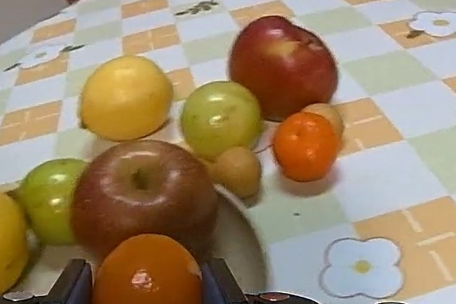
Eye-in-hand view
The lemon @ <125, 101> is how far from the dark apple @ <282, 62> (centimetres)?
10.0

